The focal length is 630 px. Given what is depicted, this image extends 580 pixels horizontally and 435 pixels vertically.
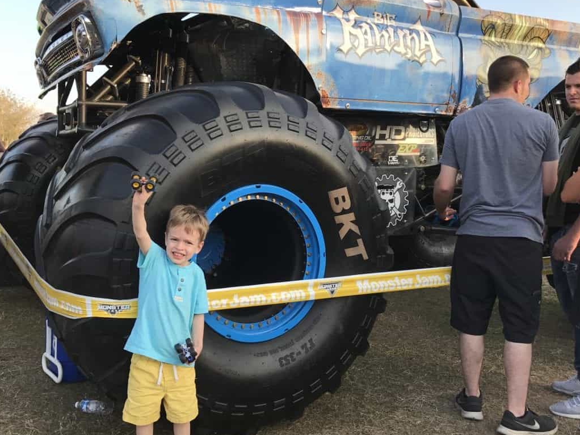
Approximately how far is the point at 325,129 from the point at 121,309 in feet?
4.14

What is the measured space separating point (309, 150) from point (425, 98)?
5.41 feet

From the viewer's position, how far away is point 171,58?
385 cm

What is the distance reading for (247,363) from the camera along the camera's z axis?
2.84 m

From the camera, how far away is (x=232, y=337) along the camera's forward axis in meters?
2.86

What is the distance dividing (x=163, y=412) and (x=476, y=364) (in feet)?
5.21

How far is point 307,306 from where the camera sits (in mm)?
3057

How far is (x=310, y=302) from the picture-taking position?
10.0 ft

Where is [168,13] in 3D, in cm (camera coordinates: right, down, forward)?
(-67, -112, 340)

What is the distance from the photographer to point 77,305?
252cm

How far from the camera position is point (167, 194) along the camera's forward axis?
2.63m

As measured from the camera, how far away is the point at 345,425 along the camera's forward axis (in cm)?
310

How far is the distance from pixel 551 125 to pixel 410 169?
1098 mm

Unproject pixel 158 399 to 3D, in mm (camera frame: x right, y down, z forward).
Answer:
(-524, 722, 2525)

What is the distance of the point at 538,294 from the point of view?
3165 mm

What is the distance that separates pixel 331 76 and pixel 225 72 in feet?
2.30

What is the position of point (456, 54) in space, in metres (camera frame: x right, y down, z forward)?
(1.16, -1.14, 4.36)

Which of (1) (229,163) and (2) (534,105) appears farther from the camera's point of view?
(2) (534,105)

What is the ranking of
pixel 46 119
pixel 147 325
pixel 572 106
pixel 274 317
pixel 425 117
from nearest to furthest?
pixel 147 325, pixel 274 317, pixel 572 106, pixel 425 117, pixel 46 119

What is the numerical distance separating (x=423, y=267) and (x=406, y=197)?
634mm

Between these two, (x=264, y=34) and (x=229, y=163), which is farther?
(x=264, y=34)

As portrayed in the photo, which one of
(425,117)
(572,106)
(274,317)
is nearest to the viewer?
(274,317)

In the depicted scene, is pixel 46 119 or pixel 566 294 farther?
pixel 46 119
